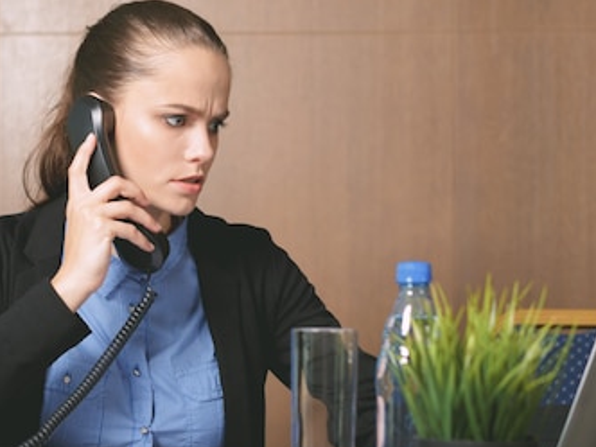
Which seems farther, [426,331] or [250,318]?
[250,318]

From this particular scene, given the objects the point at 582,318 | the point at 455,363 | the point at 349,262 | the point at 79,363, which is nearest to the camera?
the point at 455,363

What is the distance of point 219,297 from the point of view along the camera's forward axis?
80.6 inches

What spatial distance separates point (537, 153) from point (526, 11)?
1.10 ft

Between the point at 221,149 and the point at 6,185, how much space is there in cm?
52

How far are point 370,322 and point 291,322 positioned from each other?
111 centimetres

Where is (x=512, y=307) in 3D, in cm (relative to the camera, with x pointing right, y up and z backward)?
(19, -7, -121)

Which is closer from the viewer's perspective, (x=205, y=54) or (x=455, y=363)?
(x=455, y=363)

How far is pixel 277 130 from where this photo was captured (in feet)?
10.6

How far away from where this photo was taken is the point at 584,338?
223cm

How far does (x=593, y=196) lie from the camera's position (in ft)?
10.6

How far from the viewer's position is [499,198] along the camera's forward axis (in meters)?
3.23

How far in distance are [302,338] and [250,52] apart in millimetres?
2066

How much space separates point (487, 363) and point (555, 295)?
2.12 m

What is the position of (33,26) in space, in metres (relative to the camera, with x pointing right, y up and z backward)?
(-0.63, 0.47, -3.24)

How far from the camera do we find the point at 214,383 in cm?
197

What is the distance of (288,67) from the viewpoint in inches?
128

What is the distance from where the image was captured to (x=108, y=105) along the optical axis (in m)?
1.97

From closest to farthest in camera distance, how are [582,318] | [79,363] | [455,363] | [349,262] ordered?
[455,363], [79,363], [582,318], [349,262]

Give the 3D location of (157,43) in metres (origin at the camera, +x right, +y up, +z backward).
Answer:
(-0.21, 0.27, -2.03)

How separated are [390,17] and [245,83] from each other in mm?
378

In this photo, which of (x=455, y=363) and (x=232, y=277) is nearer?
(x=455, y=363)

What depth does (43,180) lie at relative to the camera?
2.15m
